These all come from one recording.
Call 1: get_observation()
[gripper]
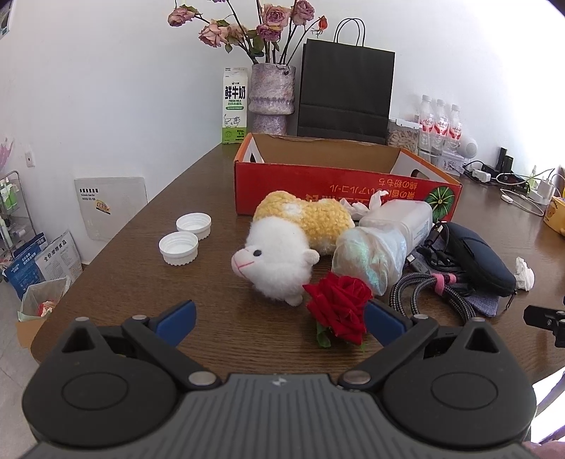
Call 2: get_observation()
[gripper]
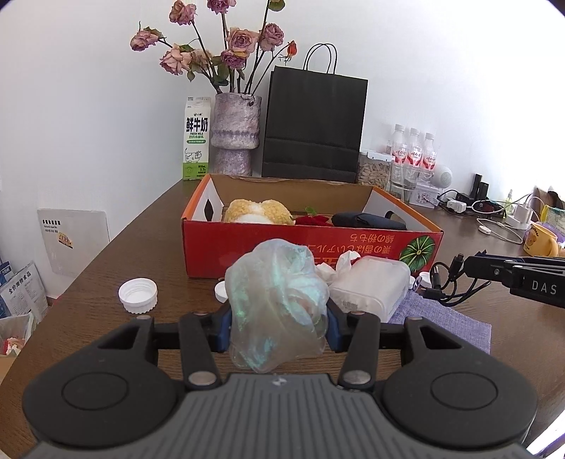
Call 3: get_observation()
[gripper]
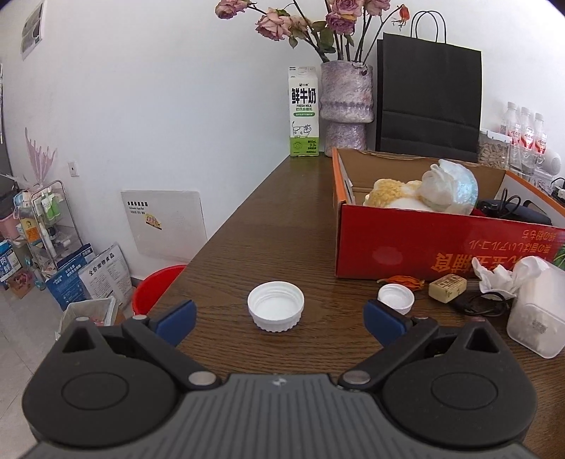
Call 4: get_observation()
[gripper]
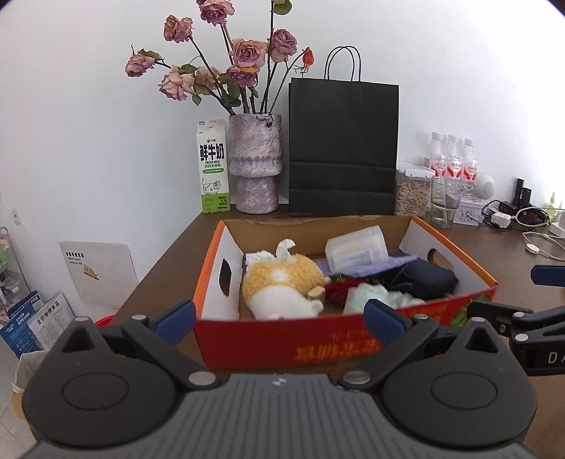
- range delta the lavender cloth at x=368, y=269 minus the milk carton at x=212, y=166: -33.2 cm.
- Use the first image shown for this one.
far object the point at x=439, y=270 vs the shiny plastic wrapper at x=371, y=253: The point at x=439, y=270.
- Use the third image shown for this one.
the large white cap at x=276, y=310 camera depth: 18.2 cm.
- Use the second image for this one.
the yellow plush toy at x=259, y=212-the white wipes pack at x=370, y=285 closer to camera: The white wipes pack.
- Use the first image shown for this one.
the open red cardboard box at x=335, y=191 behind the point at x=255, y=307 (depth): 11.0 cm.
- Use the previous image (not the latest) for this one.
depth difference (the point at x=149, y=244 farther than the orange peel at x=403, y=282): 89.4 cm.
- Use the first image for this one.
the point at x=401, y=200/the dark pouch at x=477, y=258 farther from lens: The point at x=401, y=200.
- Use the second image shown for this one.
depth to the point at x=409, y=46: 61.7 cm.
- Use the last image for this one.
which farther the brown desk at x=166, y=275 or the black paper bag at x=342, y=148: The black paper bag.
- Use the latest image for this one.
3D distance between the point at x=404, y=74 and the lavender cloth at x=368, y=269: 60.7 cm.
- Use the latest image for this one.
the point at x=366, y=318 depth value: 13.1 cm.
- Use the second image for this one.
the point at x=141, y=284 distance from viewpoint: 23.9 cm.
